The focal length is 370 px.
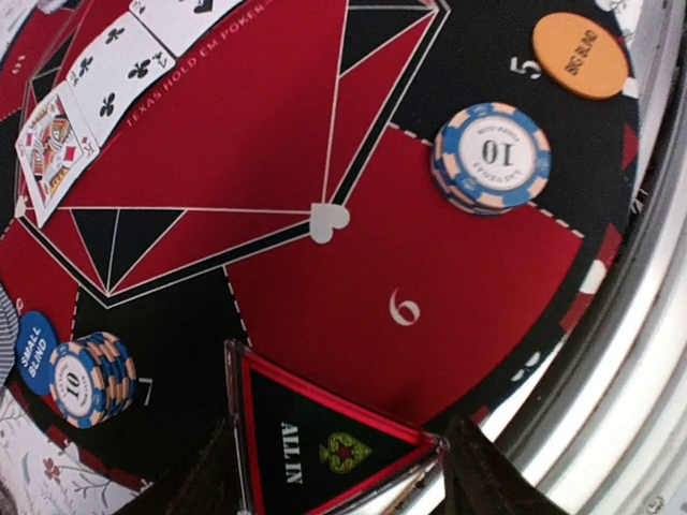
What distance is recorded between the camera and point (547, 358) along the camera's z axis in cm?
11.8

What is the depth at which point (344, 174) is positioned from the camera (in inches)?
5.41

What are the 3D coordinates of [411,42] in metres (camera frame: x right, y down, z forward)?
(0.031, -0.092, 0.140)

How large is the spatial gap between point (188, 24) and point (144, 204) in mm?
102

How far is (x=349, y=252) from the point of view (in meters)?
0.134

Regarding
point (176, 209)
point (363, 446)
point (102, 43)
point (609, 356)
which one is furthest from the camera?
point (102, 43)

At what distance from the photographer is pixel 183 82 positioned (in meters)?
0.157

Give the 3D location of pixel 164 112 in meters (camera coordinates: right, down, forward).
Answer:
(-0.086, -0.069, 0.156)

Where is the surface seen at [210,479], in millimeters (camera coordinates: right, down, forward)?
(-28, 49, 65)

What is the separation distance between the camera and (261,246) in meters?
0.139

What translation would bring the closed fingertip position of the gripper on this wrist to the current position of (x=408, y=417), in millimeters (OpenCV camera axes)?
(24, 8, 29)

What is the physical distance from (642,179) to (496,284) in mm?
89

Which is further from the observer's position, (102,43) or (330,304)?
(102,43)

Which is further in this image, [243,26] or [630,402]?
[243,26]

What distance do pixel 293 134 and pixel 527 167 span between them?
0.091 meters

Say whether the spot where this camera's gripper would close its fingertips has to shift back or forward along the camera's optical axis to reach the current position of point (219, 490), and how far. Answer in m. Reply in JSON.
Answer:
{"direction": "back", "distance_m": 0.032}

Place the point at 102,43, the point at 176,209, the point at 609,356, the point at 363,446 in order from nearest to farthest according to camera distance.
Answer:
the point at 363,446
the point at 609,356
the point at 176,209
the point at 102,43

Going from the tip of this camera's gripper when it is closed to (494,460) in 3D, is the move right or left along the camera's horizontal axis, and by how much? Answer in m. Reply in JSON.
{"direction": "right", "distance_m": 0.032}

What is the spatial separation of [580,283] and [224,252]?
13.9 cm

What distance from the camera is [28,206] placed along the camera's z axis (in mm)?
169

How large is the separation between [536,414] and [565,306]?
4.4cm

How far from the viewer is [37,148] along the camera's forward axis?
172mm

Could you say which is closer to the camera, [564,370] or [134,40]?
[564,370]

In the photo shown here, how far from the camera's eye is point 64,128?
16.8 cm

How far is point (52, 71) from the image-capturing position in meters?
0.184

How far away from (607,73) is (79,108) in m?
0.278

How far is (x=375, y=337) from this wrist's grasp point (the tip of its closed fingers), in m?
0.043
